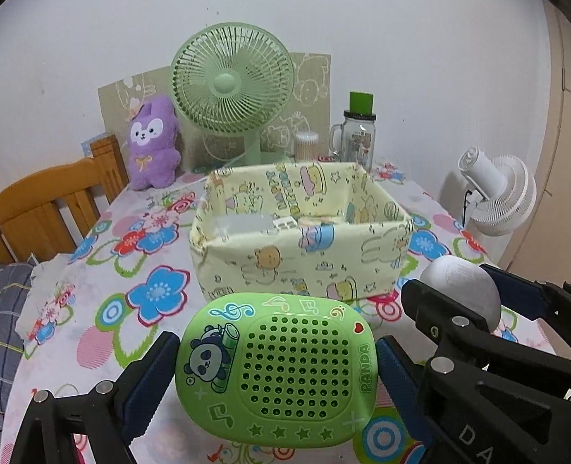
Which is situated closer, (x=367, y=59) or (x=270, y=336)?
(x=270, y=336)

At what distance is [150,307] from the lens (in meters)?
0.255

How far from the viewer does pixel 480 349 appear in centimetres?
5.7

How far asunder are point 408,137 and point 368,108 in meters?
0.275

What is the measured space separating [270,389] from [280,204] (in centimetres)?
27.4

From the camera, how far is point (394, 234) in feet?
0.690

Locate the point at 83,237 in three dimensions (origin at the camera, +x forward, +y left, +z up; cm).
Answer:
(64.7, 66.3, 0.6)

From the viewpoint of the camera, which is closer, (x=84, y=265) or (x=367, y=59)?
(x=84, y=265)

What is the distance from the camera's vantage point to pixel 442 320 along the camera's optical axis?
0.271 feet

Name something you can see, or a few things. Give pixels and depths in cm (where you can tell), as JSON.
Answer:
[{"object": "yellow cartoon-print box", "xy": [302, 232], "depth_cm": 19.6}, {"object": "wooden chair", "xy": [46, 207]}, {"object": "grey case", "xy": [461, 292], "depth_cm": 10.1}, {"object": "green panda case", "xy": [275, 368], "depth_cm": 9.7}]

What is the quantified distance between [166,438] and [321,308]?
173 mm

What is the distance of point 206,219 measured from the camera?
0.767 ft

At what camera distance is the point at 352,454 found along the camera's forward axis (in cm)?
13.2

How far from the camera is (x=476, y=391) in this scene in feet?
0.132

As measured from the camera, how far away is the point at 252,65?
13.44 inches

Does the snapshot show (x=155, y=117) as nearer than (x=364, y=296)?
No

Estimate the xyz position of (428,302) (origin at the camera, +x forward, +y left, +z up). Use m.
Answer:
(0.098, -0.065, -0.029)

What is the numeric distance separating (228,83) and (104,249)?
0.340 metres
